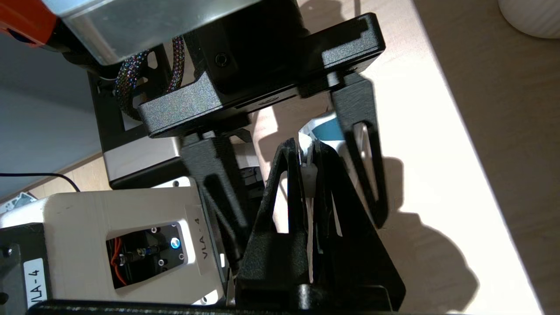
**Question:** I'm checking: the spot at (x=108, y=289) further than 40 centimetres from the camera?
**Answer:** No.

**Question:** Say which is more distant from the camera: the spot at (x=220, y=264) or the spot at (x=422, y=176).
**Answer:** spot at (x=220, y=264)

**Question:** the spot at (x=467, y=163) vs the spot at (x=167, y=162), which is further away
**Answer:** spot at (x=167, y=162)

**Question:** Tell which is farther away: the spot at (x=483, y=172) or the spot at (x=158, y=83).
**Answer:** spot at (x=158, y=83)

